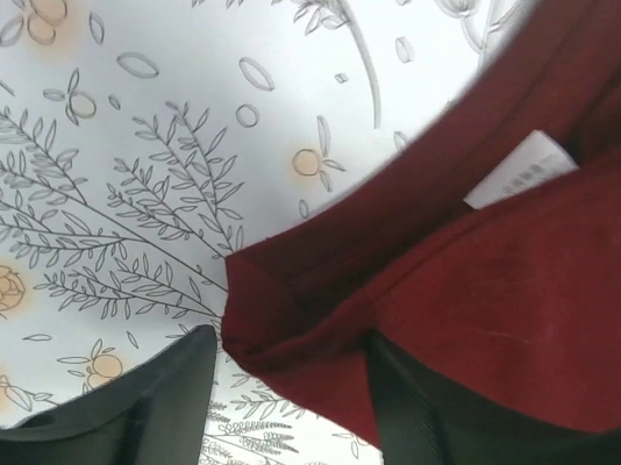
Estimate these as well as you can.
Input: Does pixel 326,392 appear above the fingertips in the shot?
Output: no
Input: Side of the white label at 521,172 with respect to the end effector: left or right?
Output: right
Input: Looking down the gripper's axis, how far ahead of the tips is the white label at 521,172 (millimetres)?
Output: 39 millimetres
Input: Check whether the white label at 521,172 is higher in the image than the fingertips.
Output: yes
